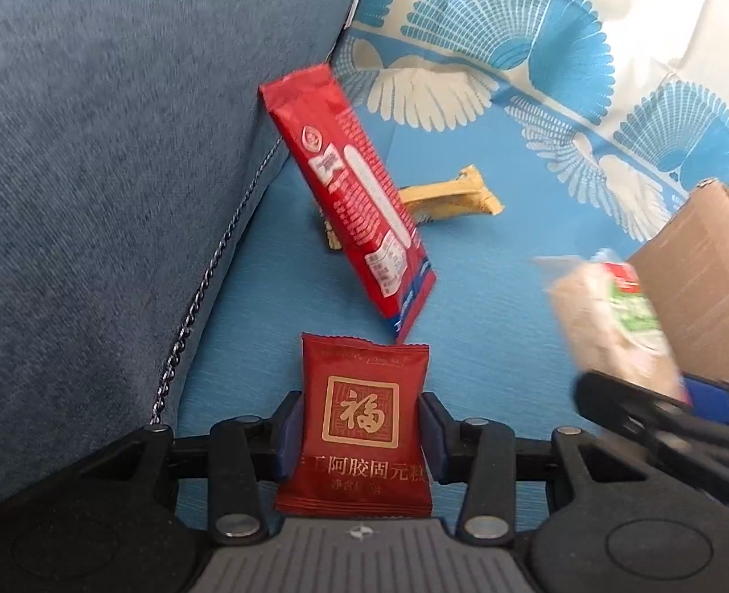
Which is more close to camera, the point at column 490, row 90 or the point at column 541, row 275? the point at column 541, row 275
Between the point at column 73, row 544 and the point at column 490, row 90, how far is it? 0.480m
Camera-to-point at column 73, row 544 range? 0.047m
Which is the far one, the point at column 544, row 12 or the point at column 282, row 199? the point at column 544, row 12
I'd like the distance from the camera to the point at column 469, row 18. 0.362m
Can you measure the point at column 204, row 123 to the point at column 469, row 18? 0.377m
